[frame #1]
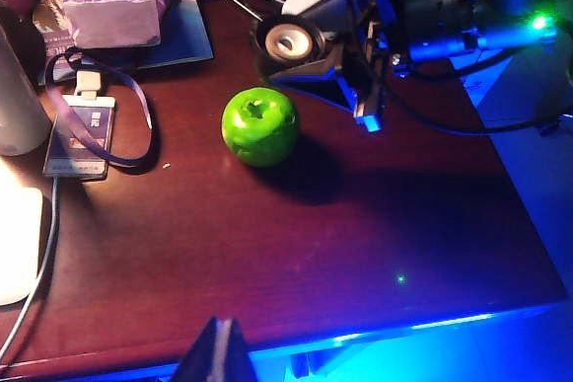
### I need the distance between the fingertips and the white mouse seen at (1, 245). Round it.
It's 0.39 metres.

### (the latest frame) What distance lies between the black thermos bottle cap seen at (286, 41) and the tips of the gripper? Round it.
0.32 metres from the fingertips.

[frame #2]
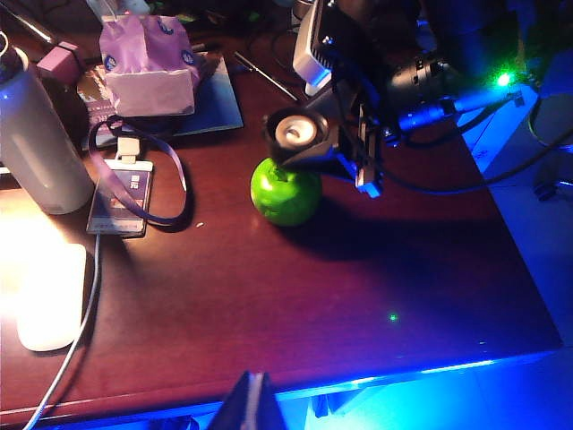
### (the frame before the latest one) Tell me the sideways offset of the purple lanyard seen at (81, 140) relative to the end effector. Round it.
My estimate is 0.19 metres to the left.

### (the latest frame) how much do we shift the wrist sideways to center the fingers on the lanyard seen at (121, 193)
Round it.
Probably 0.20 metres to the left.

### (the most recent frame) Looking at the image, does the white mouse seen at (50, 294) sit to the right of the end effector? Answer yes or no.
No

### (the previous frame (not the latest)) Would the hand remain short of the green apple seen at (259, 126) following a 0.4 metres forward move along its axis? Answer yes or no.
No

